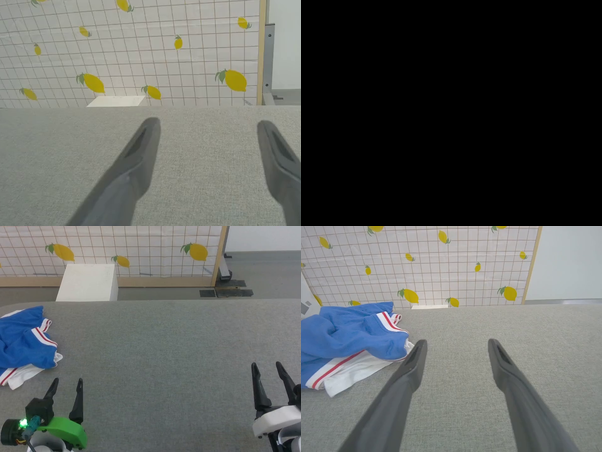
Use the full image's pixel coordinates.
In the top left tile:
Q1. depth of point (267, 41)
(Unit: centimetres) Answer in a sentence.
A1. The camera is separated from point (267, 41) by 89.8 centimetres.

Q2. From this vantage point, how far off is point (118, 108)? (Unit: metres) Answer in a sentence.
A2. Point (118, 108) sits 0.486 metres from the camera.

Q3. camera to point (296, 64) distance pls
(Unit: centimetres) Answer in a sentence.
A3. The range from the camera to point (296, 64) is 92.5 centimetres.

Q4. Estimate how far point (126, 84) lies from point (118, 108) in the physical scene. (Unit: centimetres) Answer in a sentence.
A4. Point (118, 108) and point (126, 84) sit about 56.4 centimetres from each other.

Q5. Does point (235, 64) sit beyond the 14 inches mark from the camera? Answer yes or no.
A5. yes

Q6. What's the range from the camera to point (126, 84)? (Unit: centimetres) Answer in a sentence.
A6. The distance from the camera to point (126, 84) is 103.8 centimetres.

